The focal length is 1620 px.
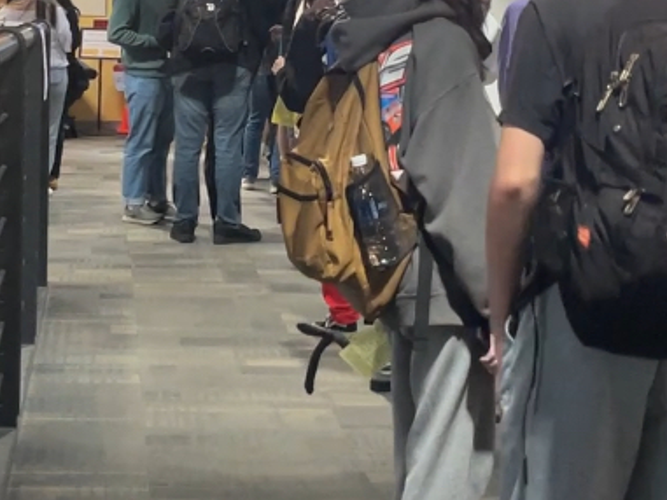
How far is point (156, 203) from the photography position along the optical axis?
873cm

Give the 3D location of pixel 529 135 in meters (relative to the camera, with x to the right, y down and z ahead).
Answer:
(0.28, -0.16, 2.29)

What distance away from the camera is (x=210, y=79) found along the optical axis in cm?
789

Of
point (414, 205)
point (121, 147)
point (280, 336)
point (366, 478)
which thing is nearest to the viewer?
point (414, 205)

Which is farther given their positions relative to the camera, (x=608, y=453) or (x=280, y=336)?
(x=280, y=336)

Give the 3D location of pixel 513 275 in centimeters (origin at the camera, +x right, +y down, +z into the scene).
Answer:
(27, 4, 239)

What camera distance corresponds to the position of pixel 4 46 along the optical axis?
151 inches

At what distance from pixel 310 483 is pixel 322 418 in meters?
0.64

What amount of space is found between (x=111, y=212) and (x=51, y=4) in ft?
4.00

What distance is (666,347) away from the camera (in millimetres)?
2140

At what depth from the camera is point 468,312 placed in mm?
2811

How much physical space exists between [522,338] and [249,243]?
566cm

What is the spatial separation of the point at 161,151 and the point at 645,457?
6.58 meters

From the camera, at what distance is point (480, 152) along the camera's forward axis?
2850 millimetres

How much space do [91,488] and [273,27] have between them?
4675mm

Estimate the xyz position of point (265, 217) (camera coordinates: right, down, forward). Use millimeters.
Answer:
(-380, -183, 9065)

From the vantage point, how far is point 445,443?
305 cm

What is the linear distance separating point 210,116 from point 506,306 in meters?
5.68

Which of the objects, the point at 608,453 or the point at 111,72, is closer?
the point at 608,453

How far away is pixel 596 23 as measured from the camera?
2237 mm

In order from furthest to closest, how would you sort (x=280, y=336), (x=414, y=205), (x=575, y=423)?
1. (x=280, y=336)
2. (x=414, y=205)
3. (x=575, y=423)

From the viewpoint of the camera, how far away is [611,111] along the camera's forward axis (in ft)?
6.98

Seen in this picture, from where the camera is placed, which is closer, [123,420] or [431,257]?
[431,257]
